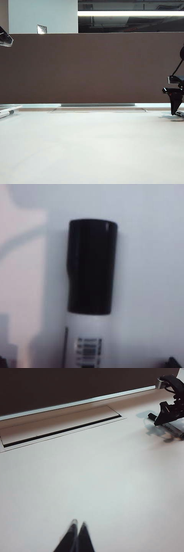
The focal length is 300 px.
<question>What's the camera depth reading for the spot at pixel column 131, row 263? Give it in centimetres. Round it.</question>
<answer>11 centimeters</answer>
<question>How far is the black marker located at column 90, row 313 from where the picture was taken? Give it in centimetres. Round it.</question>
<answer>10 centimeters</answer>
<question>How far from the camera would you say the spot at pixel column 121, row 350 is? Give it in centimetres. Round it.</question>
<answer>11 centimeters</answer>
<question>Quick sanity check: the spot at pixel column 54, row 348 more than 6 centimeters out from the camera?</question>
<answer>yes</answer>
